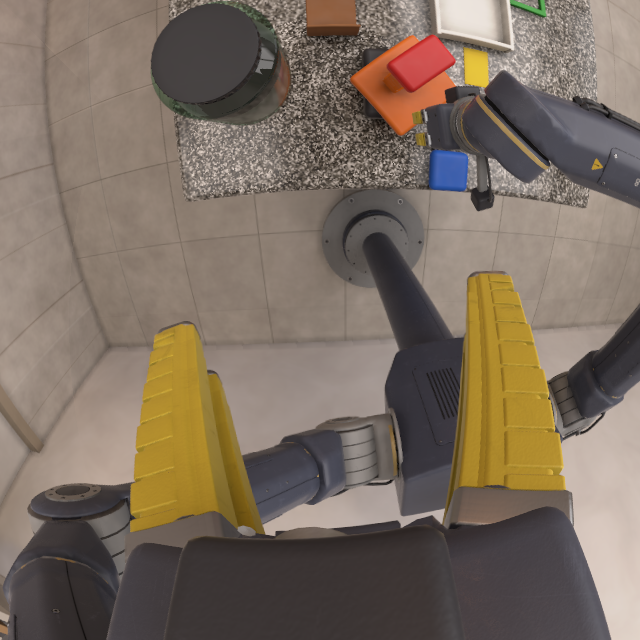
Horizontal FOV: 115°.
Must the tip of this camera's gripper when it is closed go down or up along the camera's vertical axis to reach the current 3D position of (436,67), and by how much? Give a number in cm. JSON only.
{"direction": "up", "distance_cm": 38.1}

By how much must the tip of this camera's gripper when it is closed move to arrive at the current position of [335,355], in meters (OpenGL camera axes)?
(0.084, -0.200, -1.707)

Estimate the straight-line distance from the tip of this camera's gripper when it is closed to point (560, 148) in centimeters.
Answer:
23.3

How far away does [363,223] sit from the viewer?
1.449 meters

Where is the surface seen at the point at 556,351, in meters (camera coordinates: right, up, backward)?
(1.583, -0.211, -1.725)

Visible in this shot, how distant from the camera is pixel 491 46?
17.07 inches

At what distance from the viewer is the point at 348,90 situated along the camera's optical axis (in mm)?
526

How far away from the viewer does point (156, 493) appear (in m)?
0.062

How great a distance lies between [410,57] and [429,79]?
44 mm

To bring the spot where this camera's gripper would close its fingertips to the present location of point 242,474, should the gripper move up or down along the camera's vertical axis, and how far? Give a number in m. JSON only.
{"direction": "down", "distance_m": 0.049}

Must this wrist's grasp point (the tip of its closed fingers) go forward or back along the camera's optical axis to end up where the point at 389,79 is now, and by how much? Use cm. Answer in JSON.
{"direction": "forward", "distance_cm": 28.0}

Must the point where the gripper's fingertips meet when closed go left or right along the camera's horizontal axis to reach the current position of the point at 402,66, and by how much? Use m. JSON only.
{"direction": "right", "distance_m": 0.113}

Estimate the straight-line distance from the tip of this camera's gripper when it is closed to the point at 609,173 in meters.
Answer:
0.273

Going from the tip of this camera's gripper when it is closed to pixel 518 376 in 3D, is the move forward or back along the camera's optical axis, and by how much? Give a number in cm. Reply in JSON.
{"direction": "back", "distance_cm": 7.4}

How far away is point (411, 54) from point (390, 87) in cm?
12.3

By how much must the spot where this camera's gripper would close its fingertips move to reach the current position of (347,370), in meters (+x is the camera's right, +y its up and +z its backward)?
(0.144, -0.270, -1.588)

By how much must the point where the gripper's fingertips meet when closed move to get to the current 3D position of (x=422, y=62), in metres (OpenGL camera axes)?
(0.143, 0.384, -0.197)

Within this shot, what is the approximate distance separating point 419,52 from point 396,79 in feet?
0.192

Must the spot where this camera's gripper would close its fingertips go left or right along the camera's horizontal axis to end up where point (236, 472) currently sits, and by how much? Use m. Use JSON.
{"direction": "left", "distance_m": 0.036}

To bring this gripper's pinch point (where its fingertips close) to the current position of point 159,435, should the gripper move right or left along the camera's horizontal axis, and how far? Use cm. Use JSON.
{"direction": "left", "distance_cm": 5.2}
